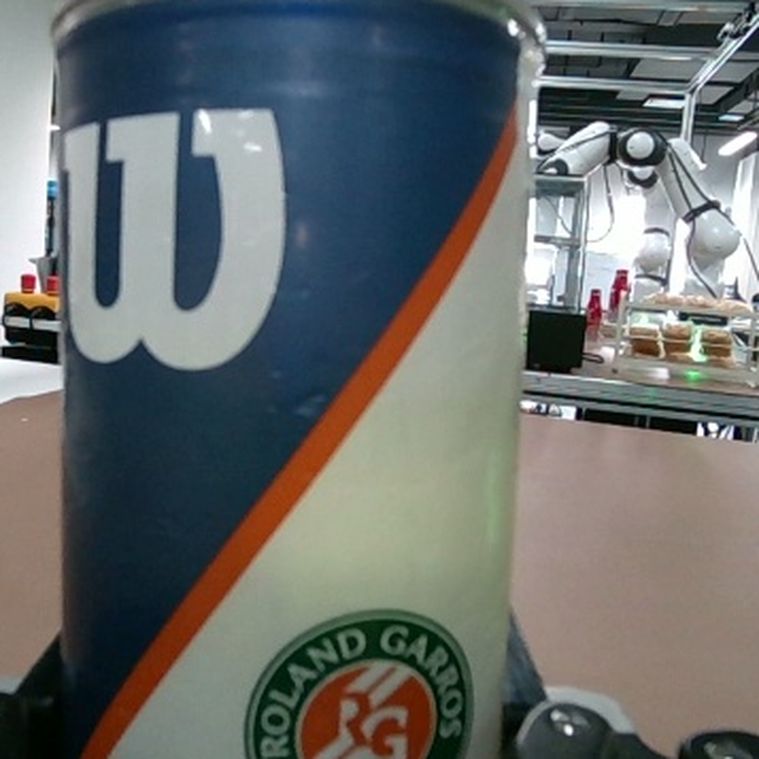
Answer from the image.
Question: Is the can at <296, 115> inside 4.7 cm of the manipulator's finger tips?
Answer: No

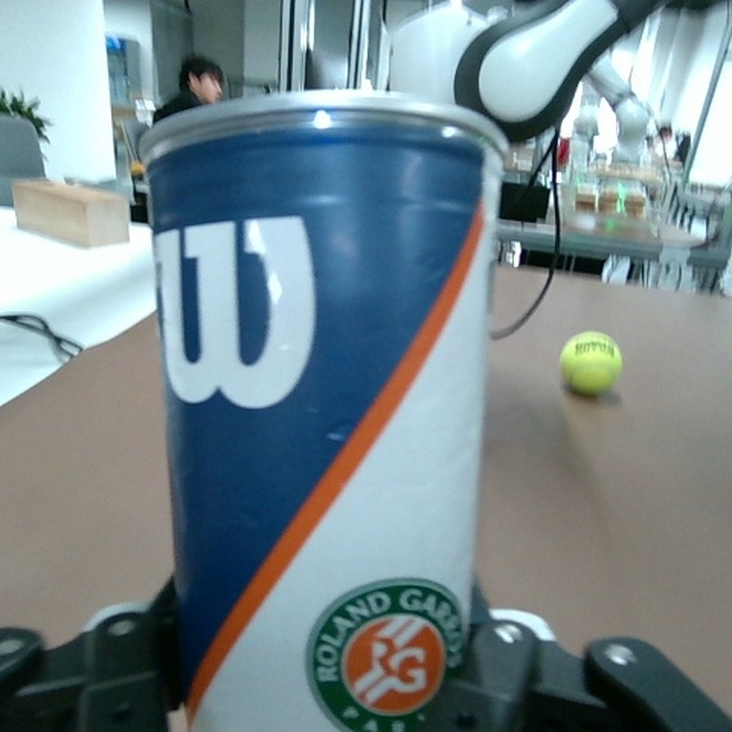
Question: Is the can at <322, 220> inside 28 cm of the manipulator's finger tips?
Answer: Yes

